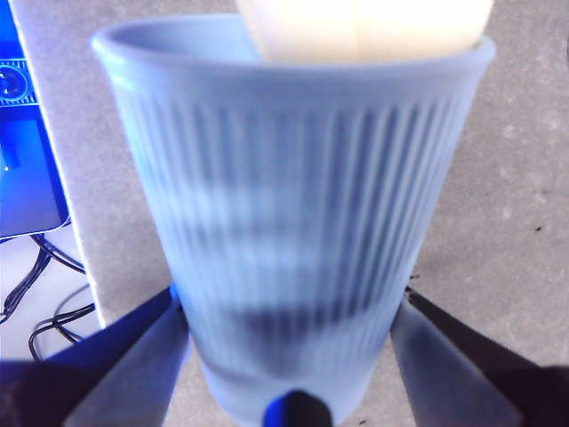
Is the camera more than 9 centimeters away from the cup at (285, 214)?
nope
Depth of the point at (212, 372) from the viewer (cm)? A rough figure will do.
approximately 6 centimeters
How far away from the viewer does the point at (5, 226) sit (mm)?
approximately 673 millimeters
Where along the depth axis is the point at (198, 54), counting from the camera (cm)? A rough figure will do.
approximately 11 centimeters
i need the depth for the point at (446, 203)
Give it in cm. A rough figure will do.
approximately 22 centimeters
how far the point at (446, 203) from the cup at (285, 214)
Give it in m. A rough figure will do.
approximately 0.17 meters
